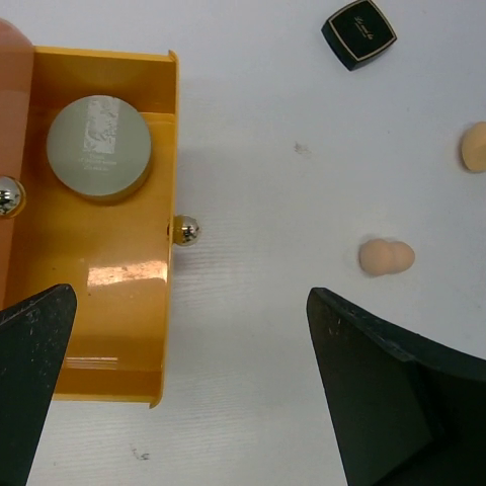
After mirroring the image left-to-right, would the silver knob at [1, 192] sit to the left or right of the round compact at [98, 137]?
A: right
B: left
Answer: A
If the camera image were flipped horizontally, on which side of the round compact would the silver knob appear, left or right?
A: right
B: left
Answer: A
Moving at the same steady speed straight from the camera, which could the gripper reach first, the silver knob or the round compact?
A: the silver knob
B: the round compact
Answer: A
Is `depth(the round compact) - depth(the silver knob)` positive or negative?
A: positive
B: negative
Answer: A
